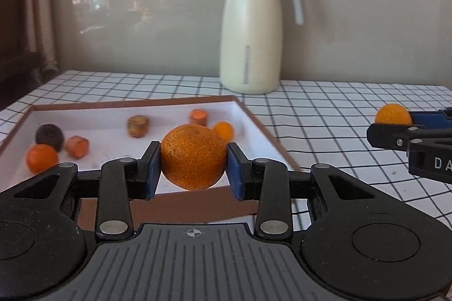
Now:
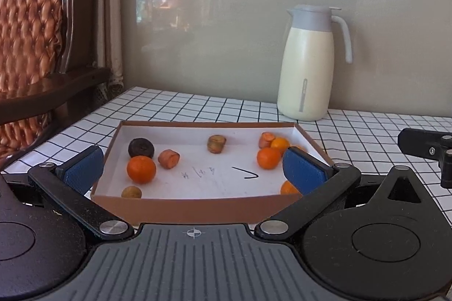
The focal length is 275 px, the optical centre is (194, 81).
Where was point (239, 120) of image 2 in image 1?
[173, 97]
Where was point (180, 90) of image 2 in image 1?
[116, 70]
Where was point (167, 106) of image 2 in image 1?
[97, 88]
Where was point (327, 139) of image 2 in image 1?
[278, 114]
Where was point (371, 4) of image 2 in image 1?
out of view
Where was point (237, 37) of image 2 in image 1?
[172, 6]
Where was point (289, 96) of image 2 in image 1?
[231, 66]
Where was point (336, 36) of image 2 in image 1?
out of view
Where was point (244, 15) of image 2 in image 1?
out of view
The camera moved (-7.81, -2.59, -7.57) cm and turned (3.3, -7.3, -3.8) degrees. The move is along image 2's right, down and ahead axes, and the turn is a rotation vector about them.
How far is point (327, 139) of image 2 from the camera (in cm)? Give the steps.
In image 1: (278, 114)
Lens distortion: too large to triangulate
Estimated depth ≈ 52.3 cm
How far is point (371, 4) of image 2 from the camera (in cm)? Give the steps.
In image 1: out of view, so can't triangulate
Estimated depth ≈ 62.4 cm
